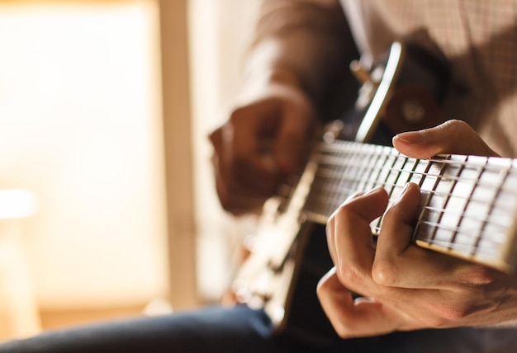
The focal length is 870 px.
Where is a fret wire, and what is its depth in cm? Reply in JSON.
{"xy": [493, 203], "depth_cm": 47.1}
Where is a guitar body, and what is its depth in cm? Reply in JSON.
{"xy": [304, 232], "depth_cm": 83.8}
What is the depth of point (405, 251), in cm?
53.3
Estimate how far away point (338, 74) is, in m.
1.094
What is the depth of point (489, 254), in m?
0.464
